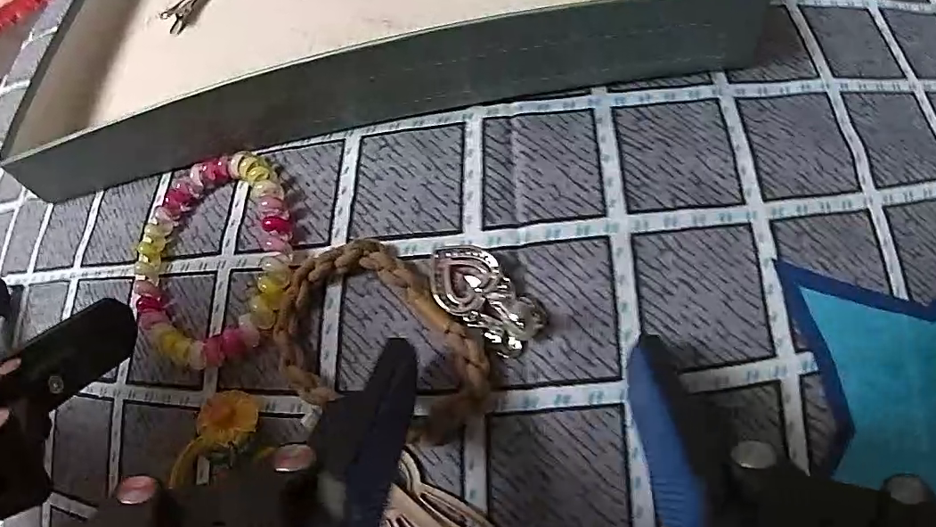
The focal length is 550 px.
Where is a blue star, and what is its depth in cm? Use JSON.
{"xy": [932, 392], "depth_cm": 11.1}
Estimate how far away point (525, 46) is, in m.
0.146
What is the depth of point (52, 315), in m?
0.152
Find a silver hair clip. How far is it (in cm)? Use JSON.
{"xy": [472, 288], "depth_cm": 13.7}
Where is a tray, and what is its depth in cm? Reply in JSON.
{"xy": [264, 78], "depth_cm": 14.1}
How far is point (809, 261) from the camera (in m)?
0.133
